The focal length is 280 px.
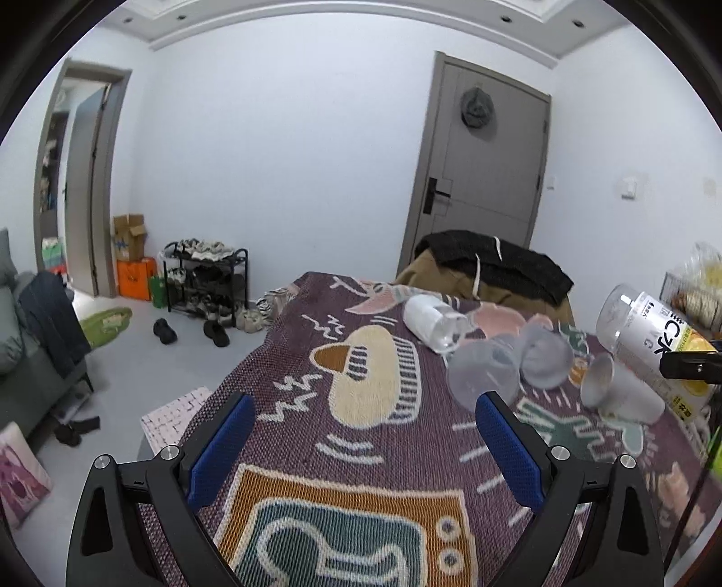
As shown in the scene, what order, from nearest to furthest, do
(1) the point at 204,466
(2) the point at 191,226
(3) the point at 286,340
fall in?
(1) the point at 204,466
(3) the point at 286,340
(2) the point at 191,226

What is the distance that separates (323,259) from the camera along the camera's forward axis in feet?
5.911

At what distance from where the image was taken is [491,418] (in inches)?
3.75

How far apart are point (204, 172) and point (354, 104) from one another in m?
1.127

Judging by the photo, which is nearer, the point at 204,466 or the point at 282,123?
the point at 204,466

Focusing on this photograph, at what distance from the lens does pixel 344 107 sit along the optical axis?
1.382m

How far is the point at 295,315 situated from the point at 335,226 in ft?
4.695

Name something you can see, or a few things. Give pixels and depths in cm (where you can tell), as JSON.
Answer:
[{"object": "patterned tablecloth", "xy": [370, 452], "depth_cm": 22.6}, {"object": "sofa", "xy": [27, 334]}, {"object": "bottle", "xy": [650, 334]}]

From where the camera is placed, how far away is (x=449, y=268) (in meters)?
0.748

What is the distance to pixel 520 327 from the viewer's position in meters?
0.521

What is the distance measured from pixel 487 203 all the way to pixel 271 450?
72.27 inches

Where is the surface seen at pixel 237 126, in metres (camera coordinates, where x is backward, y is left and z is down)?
(-1.420, 0.854, -1.263)

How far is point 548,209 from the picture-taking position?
1.419 meters

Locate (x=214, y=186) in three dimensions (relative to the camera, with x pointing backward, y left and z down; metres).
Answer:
(-1.598, 1.048, -0.891)

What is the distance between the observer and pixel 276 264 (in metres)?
1.824

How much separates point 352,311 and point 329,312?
4.7cm

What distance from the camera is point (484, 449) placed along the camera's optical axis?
239mm

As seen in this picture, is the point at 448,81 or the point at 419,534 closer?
the point at 419,534
